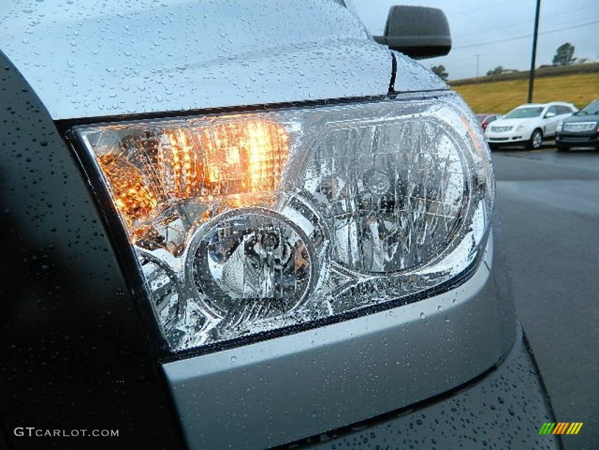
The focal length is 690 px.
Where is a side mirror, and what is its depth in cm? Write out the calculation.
Location: (417, 31)
Opposite edges: (385, 26), (450, 38)
Apparent span = √((450 - 385)² + (38 - 26)²) = 66 px
Physical span ≈ 22.0 cm
Depth = focal length · physical span / apparent span = 690 · 22.0 / 66 = 230.0 cm
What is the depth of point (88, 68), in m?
1.16
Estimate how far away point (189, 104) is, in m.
1.15
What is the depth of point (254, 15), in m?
1.44
